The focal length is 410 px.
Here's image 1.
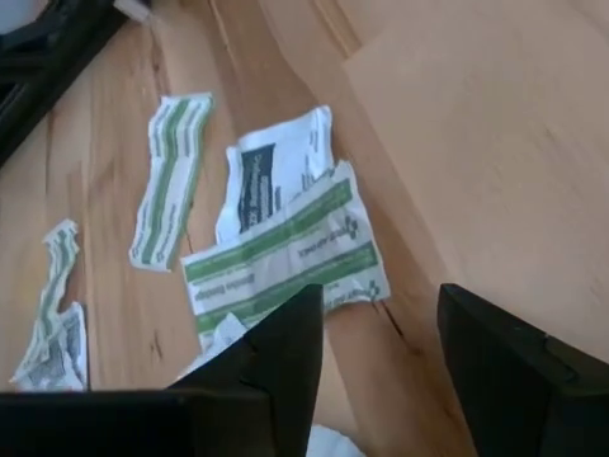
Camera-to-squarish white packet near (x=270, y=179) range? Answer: It's roughly 6.3 in from the lens.
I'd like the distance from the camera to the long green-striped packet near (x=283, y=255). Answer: About 5.7 in.
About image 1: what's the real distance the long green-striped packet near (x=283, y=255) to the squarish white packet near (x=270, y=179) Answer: That's roughly 1.3 in.
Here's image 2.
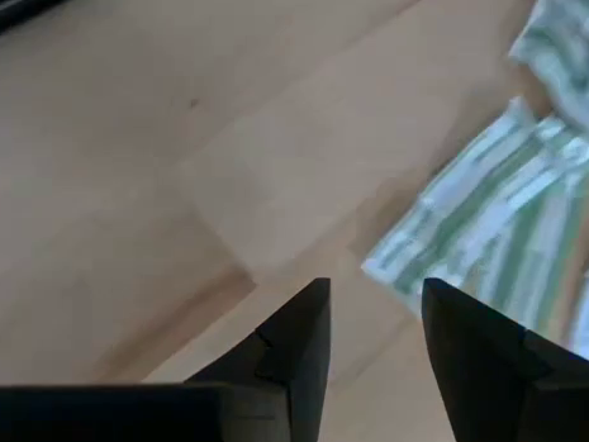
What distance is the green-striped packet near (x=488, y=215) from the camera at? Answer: I'd estimate 5.6 in.
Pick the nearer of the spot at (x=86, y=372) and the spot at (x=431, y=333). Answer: The spot at (x=431, y=333) is in front.
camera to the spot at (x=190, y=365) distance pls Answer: That's 4.7 in.
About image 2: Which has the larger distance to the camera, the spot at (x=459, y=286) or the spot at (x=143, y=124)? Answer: My answer is the spot at (x=459, y=286).
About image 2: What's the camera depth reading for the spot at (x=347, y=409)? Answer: About 5.2 in.
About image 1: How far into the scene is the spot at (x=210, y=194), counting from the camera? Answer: I'd estimate 7.2 in.
